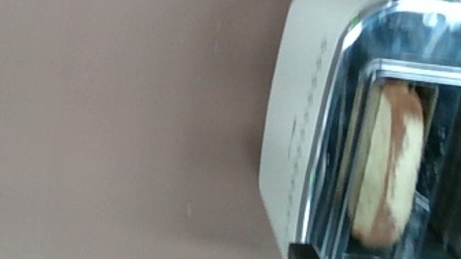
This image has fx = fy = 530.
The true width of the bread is 3.7 centimetres.
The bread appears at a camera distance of 34.6 centimetres.
